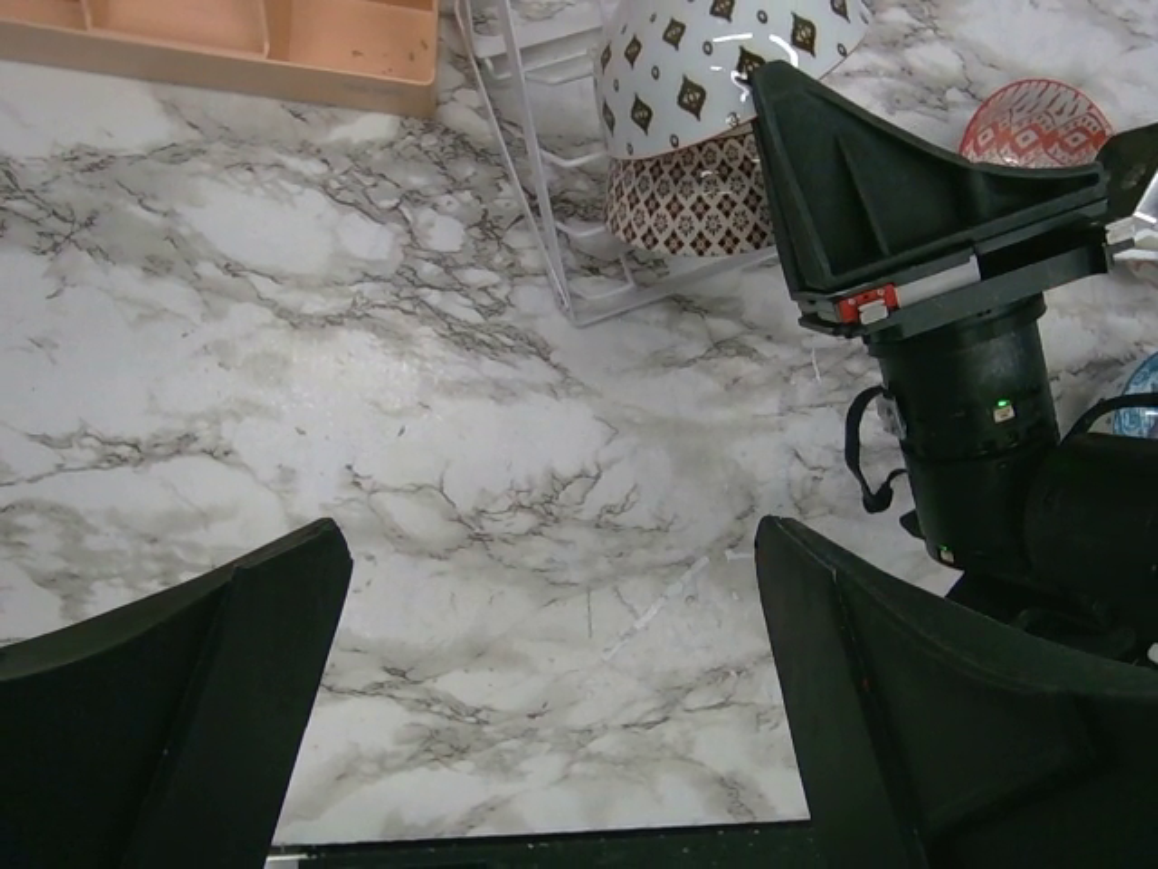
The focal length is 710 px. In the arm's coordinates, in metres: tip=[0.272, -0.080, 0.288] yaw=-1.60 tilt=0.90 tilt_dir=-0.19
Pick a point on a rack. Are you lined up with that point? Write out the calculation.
Rack: at (532, 64)
Where the gripper would land if lowered vertically: (477, 478)
Error right in the image ~ 0.032 m
Error up in the image ~ 0.245 m
Image right, in the arm's axes = (cos(yaw), sin(yaw)) = (cos(-1.60), sin(-1.60)) = (-0.029, -1.000)
Image up, in the arm's axes = (-sin(yaw), cos(yaw)) = (1.000, -0.029)
Move = error right * image right + error up * image up = 0.032 * (-0.029, -1.000) + 0.245 * (1.000, -0.029) = (0.244, -0.039) m
Target = tip + move = (0.272, -0.080) + (0.244, -0.039) = (0.516, -0.119) m
Distance to move = sqrt(0.244**2 + (-0.039)**2) = 0.247 m
Lined up (within 0.02 m)? 0.247 >= 0.02, so no
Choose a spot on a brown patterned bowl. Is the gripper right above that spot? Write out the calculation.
Brown patterned bowl: at (693, 200)
Where the gripper would land if lowered vertically: (477, 478)
Error right in the image ~ 0.087 m
Error up in the image ~ 0.127 m
Image right, in the arm's axes = (cos(yaw), sin(yaw)) = (cos(-1.60), sin(-1.60)) = (-0.029, -1.000)
Image up, in the arm's axes = (-sin(yaw), cos(yaw)) = (1.000, -0.029)
Move = error right * image right + error up * image up = 0.087 * (-0.029, -1.000) + 0.127 * (1.000, -0.029) = (0.124, -0.091) m
Target = tip + move = (0.272, -0.080) + (0.124, -0.091) = (0.396, -0.171) m
Distance to move = sqrt(0.124**2 + (-0.091)**2) = 0.154 m
Lined up (within 0.02 m)? 0.154 >= 0.02, so no
